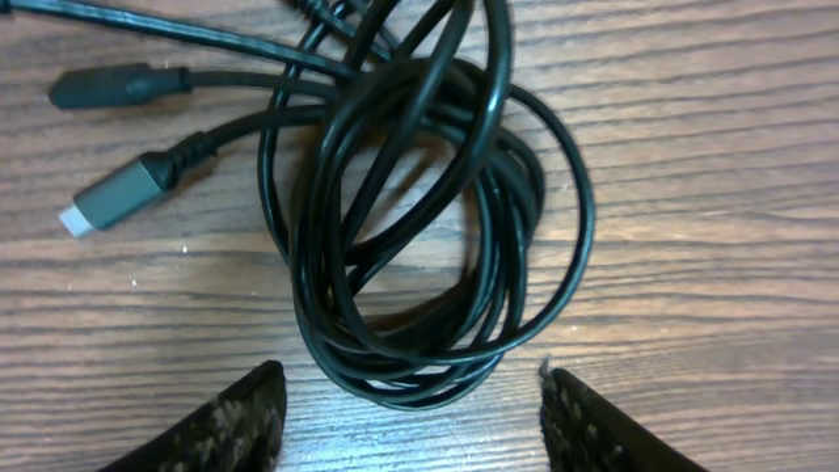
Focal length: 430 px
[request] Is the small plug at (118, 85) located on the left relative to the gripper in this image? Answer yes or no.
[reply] Yes.
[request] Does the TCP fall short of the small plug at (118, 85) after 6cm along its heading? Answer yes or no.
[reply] No.
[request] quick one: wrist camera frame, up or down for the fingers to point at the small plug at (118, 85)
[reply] Up.
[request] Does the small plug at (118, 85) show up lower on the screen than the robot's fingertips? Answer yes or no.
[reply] No.
